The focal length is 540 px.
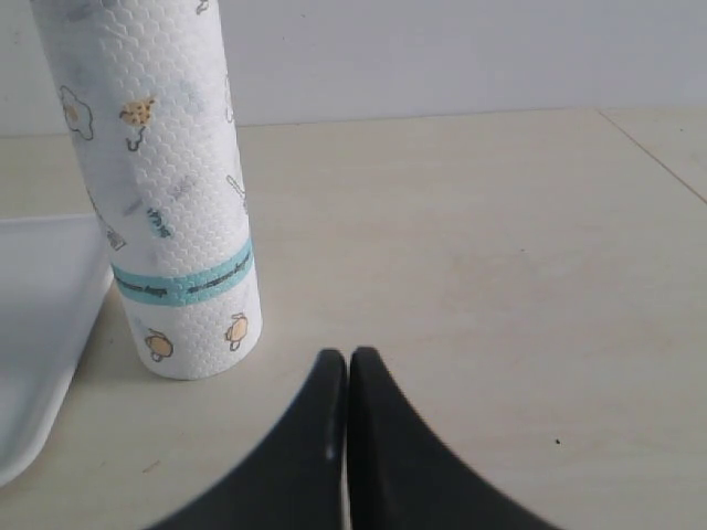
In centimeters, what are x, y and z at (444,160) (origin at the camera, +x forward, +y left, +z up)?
(58.5, -9.9, 8.7)

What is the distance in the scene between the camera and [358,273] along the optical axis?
428 millimetres

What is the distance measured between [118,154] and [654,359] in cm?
33.4

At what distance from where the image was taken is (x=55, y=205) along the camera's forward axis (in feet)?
1.729

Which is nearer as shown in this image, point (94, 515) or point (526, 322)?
point (94, 515)

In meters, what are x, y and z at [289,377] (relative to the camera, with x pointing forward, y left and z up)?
(0.343, 0.039, -0.085)

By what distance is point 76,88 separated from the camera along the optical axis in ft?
0.795

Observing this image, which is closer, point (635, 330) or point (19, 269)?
point (635, 330)

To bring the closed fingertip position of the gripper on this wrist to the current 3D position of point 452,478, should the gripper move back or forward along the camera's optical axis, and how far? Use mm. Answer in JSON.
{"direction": "back", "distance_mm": 50}

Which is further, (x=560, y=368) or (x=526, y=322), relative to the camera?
(x=526, y=322)

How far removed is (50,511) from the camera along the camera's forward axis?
0.904ft

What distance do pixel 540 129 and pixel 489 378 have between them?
39.7cm

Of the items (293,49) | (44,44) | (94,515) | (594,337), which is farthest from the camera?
(293,49)

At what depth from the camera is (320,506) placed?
6.3 cm

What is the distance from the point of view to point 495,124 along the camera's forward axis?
661 millimetres

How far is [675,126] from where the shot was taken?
2.101 ft

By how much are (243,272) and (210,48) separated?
131 millimetres

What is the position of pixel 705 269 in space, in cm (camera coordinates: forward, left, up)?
(41.9, -26.9, -2.2)

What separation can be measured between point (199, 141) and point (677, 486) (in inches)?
11.61

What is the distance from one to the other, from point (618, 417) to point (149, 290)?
0.273 metres

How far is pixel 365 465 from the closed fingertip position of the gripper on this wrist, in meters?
0.040

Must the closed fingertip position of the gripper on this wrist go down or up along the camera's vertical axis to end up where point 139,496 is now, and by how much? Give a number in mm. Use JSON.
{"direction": "down", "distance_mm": 99}

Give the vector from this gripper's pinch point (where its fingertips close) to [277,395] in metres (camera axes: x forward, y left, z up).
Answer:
(0.211, 0.045, -0.062)

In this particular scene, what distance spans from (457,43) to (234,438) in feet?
1.648

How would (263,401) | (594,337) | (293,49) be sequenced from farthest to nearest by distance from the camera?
(293,49) > (594,337) > (263,401)

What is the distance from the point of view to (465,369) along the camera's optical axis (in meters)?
0.344

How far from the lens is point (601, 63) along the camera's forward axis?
654mm
